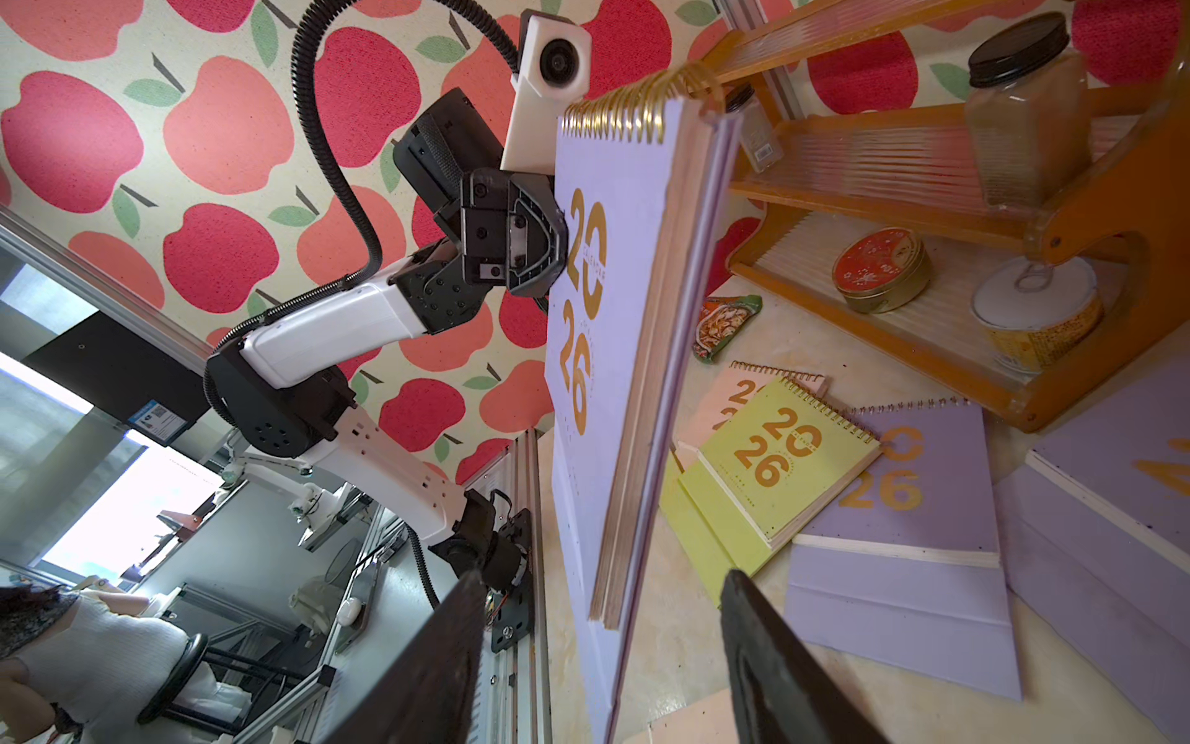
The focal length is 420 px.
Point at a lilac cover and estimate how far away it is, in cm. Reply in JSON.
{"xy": [952, 522], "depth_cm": 32.5}
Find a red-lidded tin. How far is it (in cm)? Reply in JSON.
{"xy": [882, 272], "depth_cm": 49.9}
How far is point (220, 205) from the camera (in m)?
0.65
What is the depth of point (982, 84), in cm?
26.7
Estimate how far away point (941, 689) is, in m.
0.28
